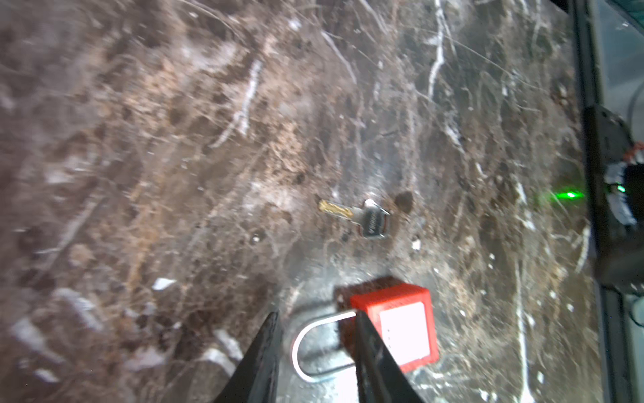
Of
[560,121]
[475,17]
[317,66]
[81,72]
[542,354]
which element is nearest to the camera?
[81,72]

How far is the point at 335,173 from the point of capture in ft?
0.494

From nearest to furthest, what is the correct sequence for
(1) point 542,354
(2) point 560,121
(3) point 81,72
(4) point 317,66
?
(3) point 81,72 → (4) point 317,66 → (1) point 542,354 → (2) point 560,121

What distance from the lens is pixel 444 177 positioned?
18.2cm

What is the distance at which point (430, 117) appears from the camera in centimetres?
18.7

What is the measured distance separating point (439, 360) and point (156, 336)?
0.574 feet

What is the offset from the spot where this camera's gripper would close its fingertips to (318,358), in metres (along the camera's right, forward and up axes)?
(0.002, 0.035, -0.037)

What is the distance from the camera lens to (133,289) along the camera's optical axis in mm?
106

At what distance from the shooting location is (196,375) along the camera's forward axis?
110 mm

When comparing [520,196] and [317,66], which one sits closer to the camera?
[317,66]

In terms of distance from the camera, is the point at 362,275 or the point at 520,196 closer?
the point at 362,275

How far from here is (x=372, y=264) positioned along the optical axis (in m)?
0.150

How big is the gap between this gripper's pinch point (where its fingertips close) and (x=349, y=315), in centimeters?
4.9

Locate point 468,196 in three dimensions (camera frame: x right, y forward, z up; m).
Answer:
(0.129, 0.189, -0.002)

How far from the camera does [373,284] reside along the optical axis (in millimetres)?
148

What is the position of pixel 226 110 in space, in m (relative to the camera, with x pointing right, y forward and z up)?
(-0.052, 0.133, 0.046)

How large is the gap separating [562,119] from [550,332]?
0.215 metres

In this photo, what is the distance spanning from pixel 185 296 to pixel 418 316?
5.04 inches

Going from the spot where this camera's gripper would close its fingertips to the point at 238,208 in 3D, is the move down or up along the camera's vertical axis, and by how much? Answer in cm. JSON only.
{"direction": "up", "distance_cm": 4.4}

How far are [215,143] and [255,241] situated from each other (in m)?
0.057

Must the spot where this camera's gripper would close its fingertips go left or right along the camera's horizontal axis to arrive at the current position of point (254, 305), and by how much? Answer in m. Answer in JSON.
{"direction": "left", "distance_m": 0.032}

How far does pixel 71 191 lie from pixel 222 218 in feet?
0.217

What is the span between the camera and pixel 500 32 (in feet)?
0.786

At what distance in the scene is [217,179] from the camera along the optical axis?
126 millimetres

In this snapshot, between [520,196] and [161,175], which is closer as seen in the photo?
[161,175]

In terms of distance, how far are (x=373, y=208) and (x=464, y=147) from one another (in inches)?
4.30

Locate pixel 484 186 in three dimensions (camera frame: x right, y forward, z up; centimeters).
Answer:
(14.8, 19.7, 0.7)
